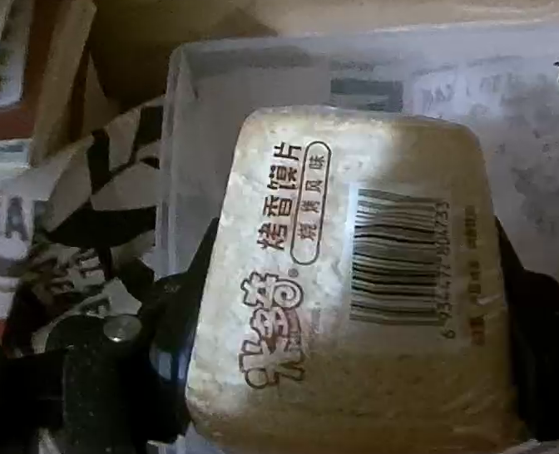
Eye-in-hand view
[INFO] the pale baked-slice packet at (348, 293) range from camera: 86 millimeters.
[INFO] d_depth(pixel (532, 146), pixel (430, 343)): 166 millimeters.
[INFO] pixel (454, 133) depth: 105 millimeters.
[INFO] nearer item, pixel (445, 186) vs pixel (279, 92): Pixel (445, 186).
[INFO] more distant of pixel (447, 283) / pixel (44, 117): Pixel (44, 117).
